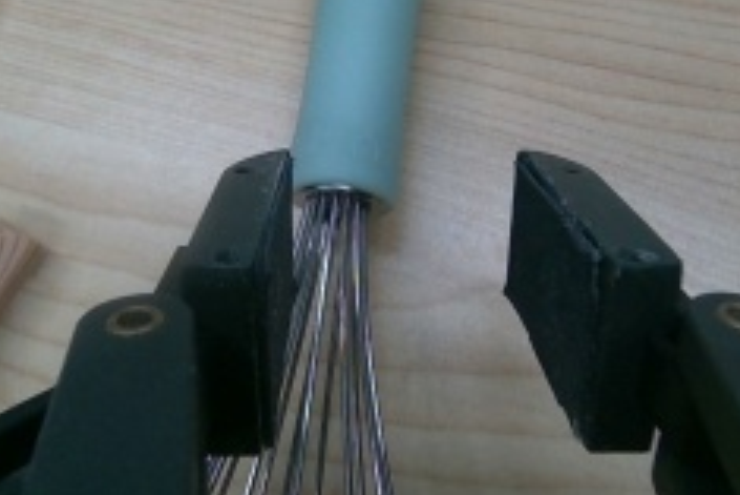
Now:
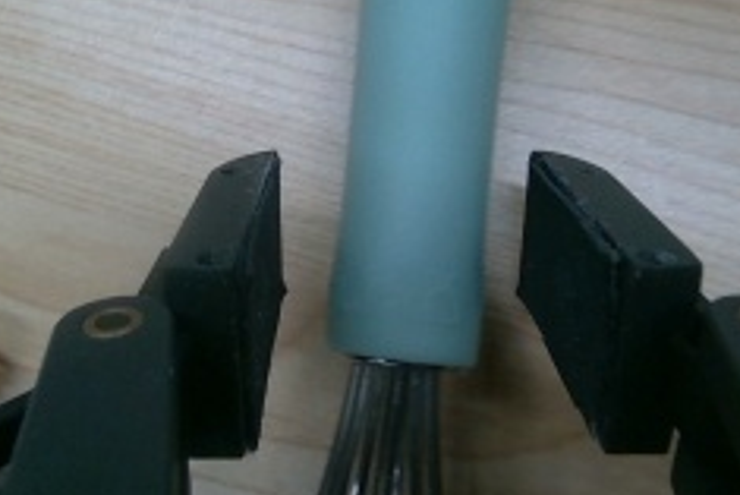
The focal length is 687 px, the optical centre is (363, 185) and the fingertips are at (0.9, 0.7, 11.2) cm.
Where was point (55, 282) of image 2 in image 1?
[85, 189]
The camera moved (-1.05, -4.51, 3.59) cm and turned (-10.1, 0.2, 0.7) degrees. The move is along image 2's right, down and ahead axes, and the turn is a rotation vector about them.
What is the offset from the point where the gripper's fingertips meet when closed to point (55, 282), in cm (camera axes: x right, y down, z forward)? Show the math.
Match in image 1: (85, 189)
Lens distortion: small
With the camera's turn undone = (85, 189) rotated by (10.1, -0.2, -0.7) degrees = (78, 70)
Parallax in y = 70 − 282 = -212 px
Pixels from centre = 70 − 185 = -115 px
Depth = (focal length × move down − pixels from centre × move ahead) ÷ parallax = (687 × (-4.51) − (-115) × 3.59) ÷ (-212) = (-3098.37 − (-412.85)) ÷ (-212) = -2685.52 ÷ (-212) = 12.7 cm
Right of the camera = (x − centre x) × depth ÷ focal length = (55 − 363) × 12.7 ÷ 687 = -5.7 cm
Down from the camera = (y − centre y) × depth ÷ focal length = (282 − 185) × 12.7 ÷ 687 = 1.8 cm
Offset = (right, down, depth) − fingertips = (-5.7, 1.8, 12.7) − (0.9, 0.7, 11.2) = (-6.6, 1.1, 1.5) cm
Is that point where the fingertips would close? no
